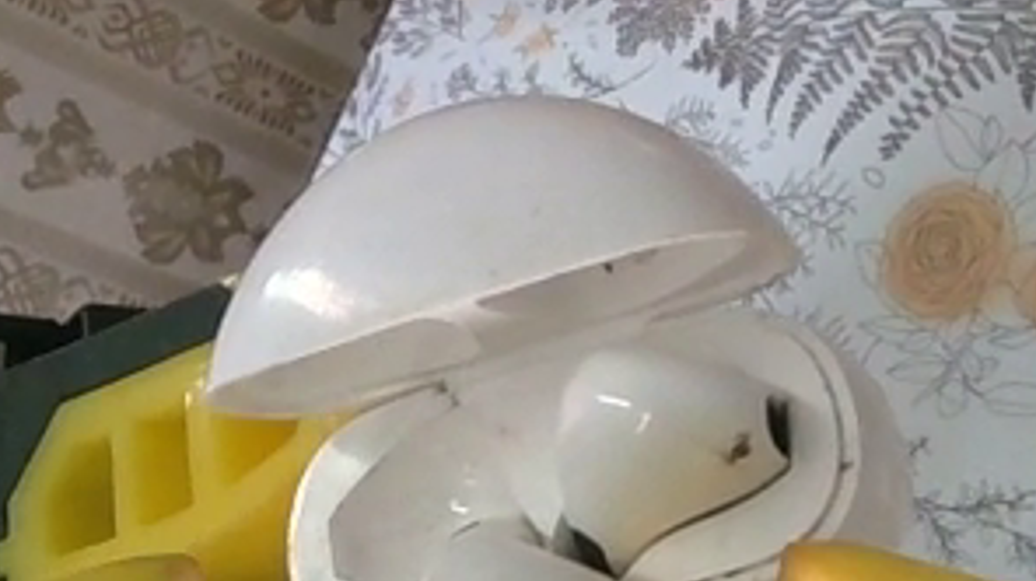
Suppose a tracker confused the two and placed the white earbud @ (670, 439) at the lid's location. In the image, is its error toward the left or right?

left

Suppose the white earbud @ (670, 439) is pushed on its left side, camera view. Does it slide toward the lid?

no

